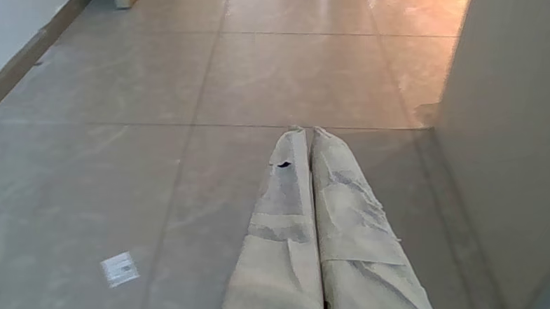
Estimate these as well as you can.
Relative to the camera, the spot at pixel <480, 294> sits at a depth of 87 cm.
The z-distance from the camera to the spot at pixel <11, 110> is 133 cm.
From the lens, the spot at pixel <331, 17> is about 190 cm away.
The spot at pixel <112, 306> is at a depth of 83 cm.
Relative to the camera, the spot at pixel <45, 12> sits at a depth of 165 cm.
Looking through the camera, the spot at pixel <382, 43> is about 170 cm away.
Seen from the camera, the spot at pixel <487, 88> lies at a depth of 95 cm.
